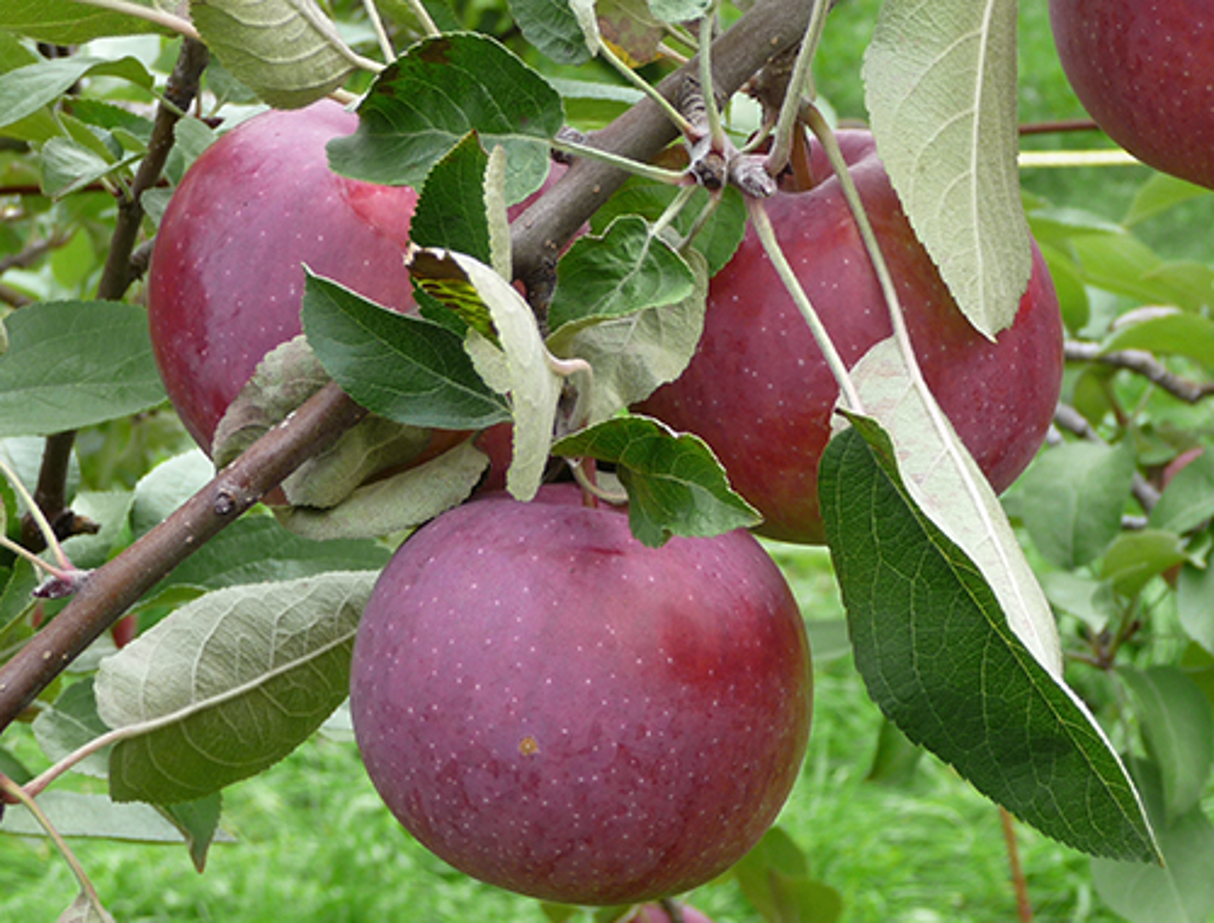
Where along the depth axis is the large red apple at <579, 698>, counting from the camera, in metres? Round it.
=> 0.37
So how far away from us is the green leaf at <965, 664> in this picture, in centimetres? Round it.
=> 37
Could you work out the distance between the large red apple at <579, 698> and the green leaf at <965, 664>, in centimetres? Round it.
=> 7
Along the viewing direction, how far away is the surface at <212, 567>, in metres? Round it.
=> 0.52
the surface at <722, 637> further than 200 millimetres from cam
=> Yes.
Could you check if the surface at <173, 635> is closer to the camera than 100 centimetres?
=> Yes.
